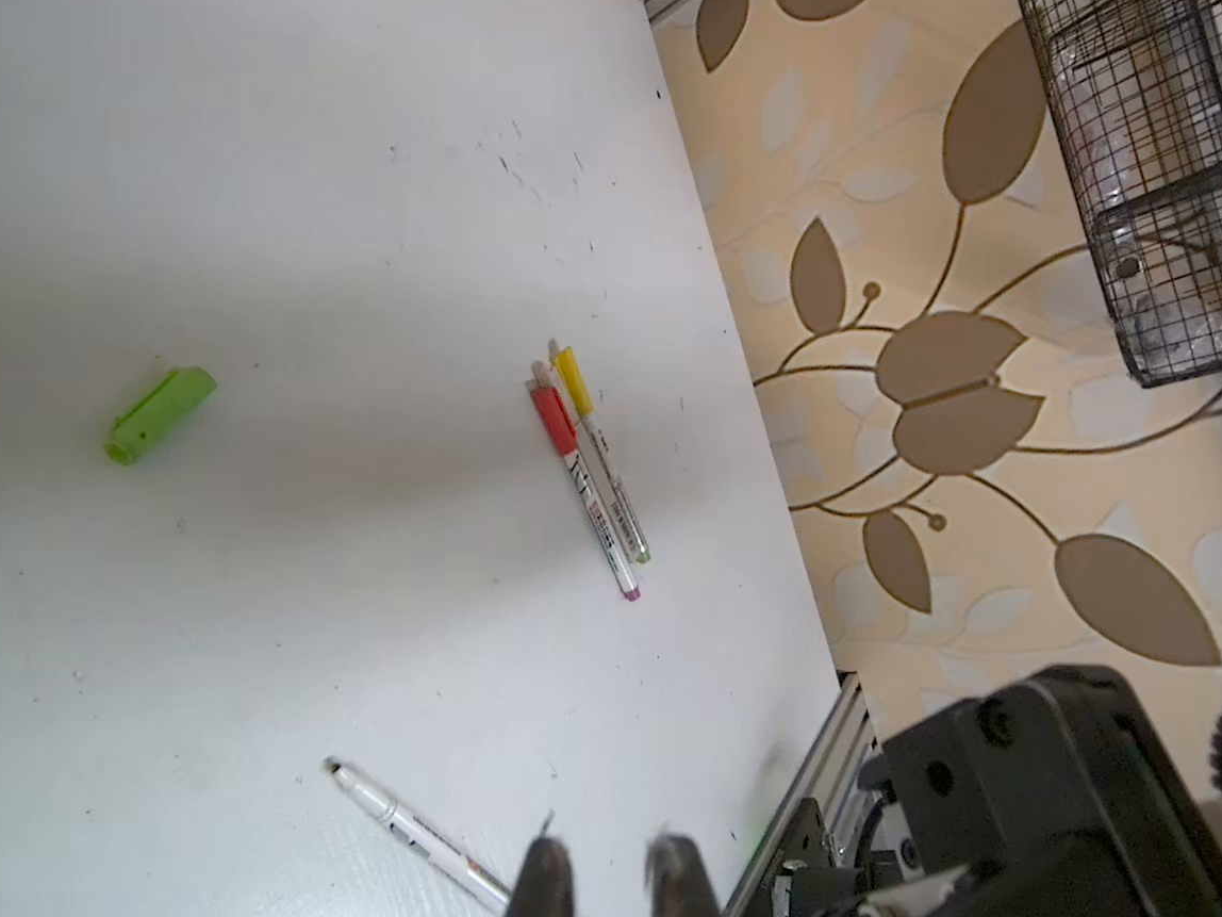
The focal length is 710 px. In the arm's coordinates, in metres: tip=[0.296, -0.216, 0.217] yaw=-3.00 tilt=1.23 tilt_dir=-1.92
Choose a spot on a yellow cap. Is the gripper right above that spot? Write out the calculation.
Yellow cap: at (562, 360)
Going straight down, the gripper lands at: (42, 887)
Error right in the picture ≈ 0.181 m
Error up in the picture ≈ 0.270 m
Picture right, in the arm's axes = (cos(yaw), sin(yaw)) = (cos(-3.00), sin(-3.00)) = (-0.990, -0.141)
Picture up, in the arm's axes = (-sin(yaw), cos(yaw)) = (0.141, -0.990)
Move = error right × picture right + error up × picture up = 0.181 × (-0.990, -0.141) + 0.270 × (0.141, -0.990) = (-0.141, -0.293) m
Target = tip + move = (0.296, -0.216) + (-0.141, -0.293) = (0.155, -0.509) m
Distance to move = √((-0.141)² + (-0.293)²) = 0.325 m
Lined up (within 0.02 m)? 0.325 ≥ 0.02, so no
